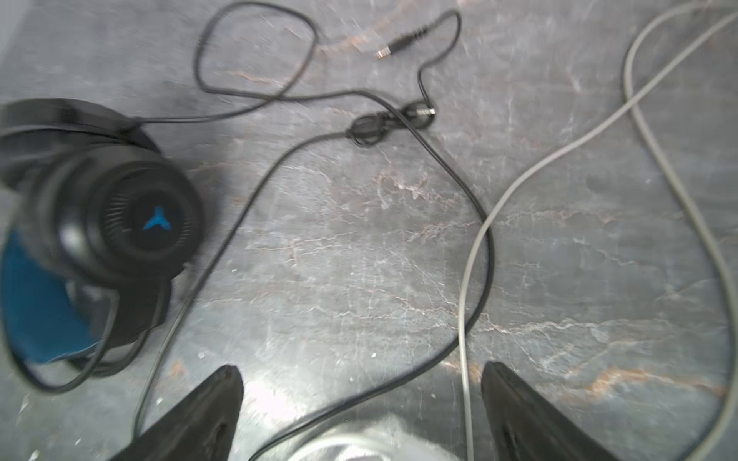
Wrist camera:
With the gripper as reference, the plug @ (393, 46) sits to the right.
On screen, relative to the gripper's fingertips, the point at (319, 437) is lower.
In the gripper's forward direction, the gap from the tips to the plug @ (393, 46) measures 8 in.
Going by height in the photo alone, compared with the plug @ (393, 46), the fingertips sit lower.
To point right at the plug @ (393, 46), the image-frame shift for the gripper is up.
